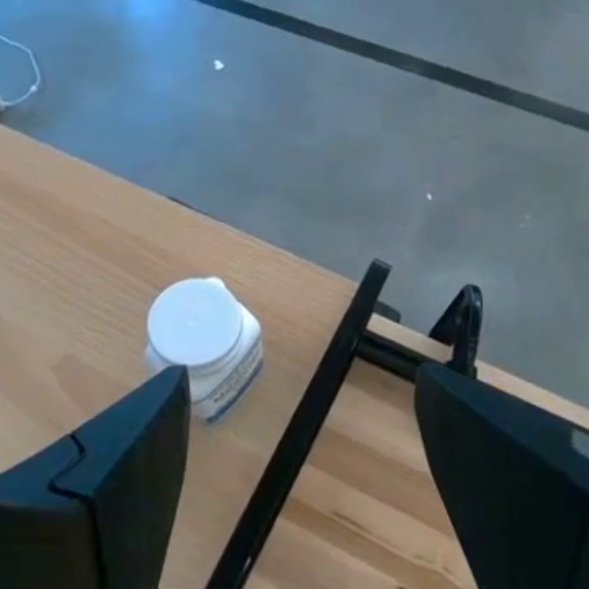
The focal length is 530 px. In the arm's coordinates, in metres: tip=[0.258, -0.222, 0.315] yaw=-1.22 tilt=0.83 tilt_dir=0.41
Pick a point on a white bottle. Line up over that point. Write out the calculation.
White bottle: at (203, 346)
Spot straight below the gripper: (301, 519)
Error right in the picture: about -0.040 m
Error up in the picture: about 0.048 m
Picture right, in the arm's axes = (cos(yaw), sin(yaw)) = (cos(-1.22), sin(-1.22)) = (0.344, -0.939)
Picture up, in the arm's axes = (-sin(yaw), cos(yaw)) = (0.939, 0.344)
Move = error right * picture right + error up * picture up = -0.040 * (0.344, -0.939) + 0.048 * (0.939, 0.344) = (0.031, 0.054) m
New position = tip + move = (0.258, -0.222) + (0.031, 0.054) = (0.289, -0.168) m
Distance to move = sqrt(0.031^2 + 0.054^2) = 0.062 m
Lined up to begin with (within 0.02 m)? 0.062 >= 0.02, so no
